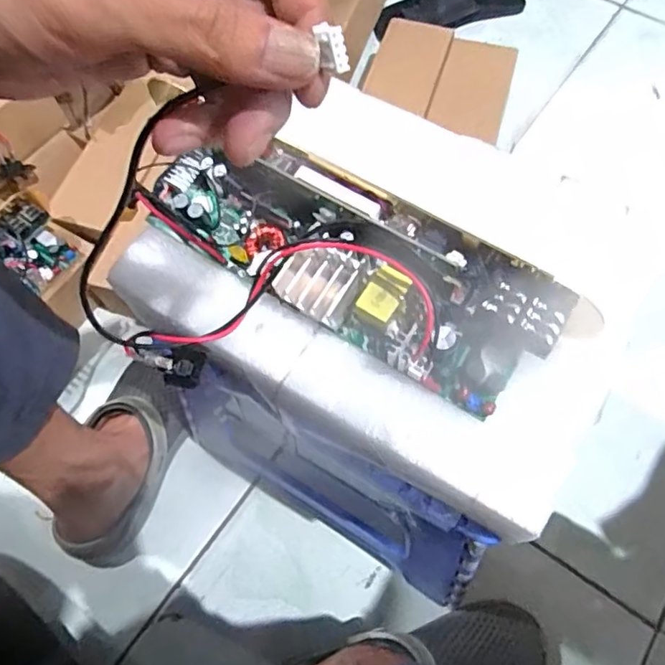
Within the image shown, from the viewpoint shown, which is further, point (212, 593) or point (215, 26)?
point (212, 593)

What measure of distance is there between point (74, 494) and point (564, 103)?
2.521ft

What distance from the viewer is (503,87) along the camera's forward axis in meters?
0.779

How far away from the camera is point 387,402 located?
1.023 feet

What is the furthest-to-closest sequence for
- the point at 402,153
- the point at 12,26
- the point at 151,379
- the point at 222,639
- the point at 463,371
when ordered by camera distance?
the point at 151,379
the point at 222,639
the point at 402,153
the point at 463,371
the point at 12,26

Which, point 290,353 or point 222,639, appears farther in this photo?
point 222,639

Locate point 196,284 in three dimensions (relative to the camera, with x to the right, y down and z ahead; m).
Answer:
(-0.081, -0.029, 0.346)

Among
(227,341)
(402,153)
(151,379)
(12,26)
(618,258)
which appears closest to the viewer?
(12,26)

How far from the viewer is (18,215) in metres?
0.618

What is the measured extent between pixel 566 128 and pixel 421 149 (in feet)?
1.544

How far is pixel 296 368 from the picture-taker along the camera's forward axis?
0.322m

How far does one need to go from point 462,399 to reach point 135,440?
1.233 ft

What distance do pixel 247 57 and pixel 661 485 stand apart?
2.030 ft

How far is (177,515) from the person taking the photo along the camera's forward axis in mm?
610

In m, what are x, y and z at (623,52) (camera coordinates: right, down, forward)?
(0.430, -0.413, 0.820)

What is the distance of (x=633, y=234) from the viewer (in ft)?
2.317

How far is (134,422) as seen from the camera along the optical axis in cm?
56.6

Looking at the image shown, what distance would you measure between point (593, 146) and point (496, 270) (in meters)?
0.575

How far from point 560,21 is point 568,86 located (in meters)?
0.136

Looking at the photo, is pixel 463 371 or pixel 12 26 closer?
pixel 12 26

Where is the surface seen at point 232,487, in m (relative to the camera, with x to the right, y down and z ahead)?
(-0.106, 0.165, 0.613)

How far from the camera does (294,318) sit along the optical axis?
0.335 meters

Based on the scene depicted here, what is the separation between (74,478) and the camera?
497 mm
